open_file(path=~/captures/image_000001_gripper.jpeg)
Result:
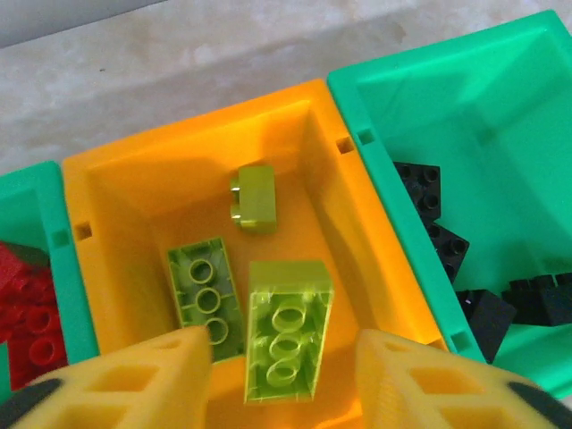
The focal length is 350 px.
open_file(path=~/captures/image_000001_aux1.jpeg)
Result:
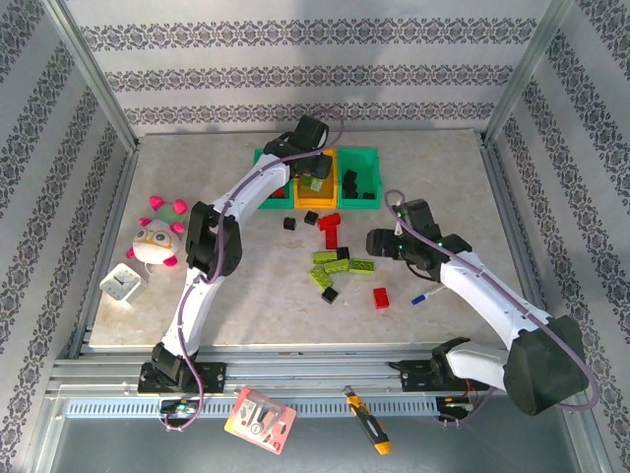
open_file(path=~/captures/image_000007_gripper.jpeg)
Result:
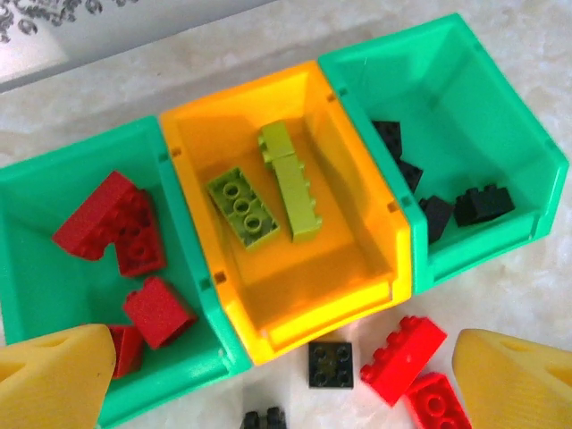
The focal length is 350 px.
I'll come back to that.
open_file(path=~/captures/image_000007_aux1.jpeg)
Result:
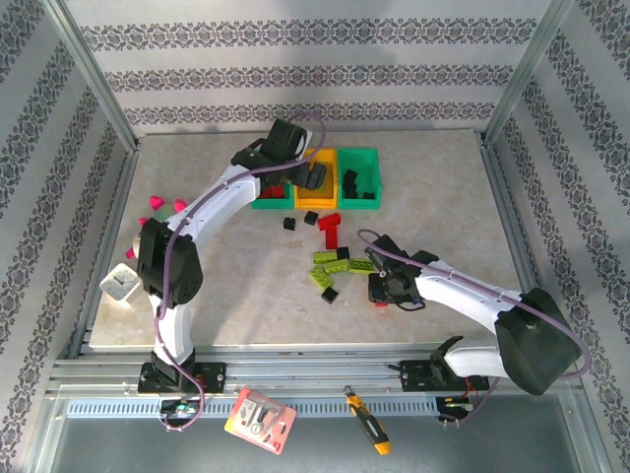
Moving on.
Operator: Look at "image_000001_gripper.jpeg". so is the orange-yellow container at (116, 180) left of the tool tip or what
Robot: Yep.
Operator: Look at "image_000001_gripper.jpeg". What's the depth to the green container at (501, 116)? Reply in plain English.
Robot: Looks like 8.2 in.
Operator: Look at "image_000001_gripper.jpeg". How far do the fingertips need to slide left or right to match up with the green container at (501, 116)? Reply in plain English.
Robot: About 5.2 in right.
